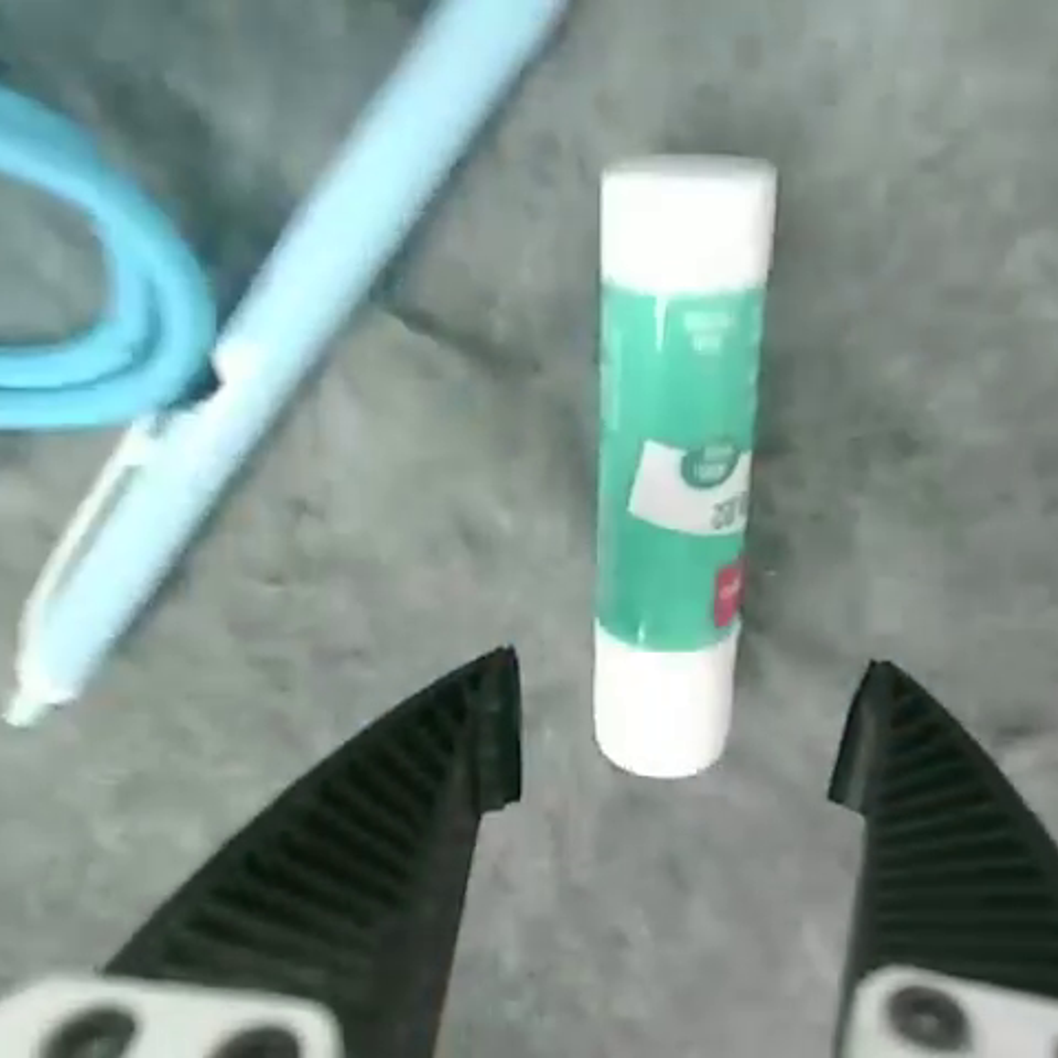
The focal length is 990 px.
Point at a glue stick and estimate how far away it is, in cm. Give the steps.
Position in the image: (684, 441)
Edges: (680, 777), (689, 158)
Apparent size = sqrt((689 - 680)^2 + (777 - 158)^2) = 619 px
True size: about 8.6 cm
Depth = focal length * true size / apparent size = 990 * 8.6 / 619 = 13.8 cm
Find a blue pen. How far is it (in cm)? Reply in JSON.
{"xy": [307, 309], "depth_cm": 13.1}
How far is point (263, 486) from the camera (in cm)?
14.8
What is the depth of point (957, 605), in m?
0.153
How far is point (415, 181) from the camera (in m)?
0.124
